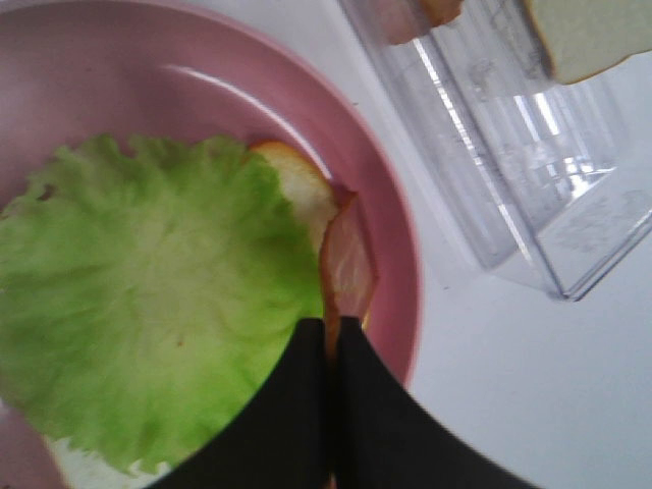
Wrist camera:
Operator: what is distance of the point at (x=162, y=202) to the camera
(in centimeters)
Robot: 17.2 centimeters
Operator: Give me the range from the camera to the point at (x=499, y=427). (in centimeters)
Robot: 27.2 centimeters
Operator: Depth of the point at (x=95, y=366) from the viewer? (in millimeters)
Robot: 166 millimeters
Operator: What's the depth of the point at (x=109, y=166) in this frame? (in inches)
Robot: 6.5 inches
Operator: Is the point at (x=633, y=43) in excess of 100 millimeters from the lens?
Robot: yes
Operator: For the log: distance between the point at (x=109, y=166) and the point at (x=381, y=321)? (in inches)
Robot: 5.0 inches
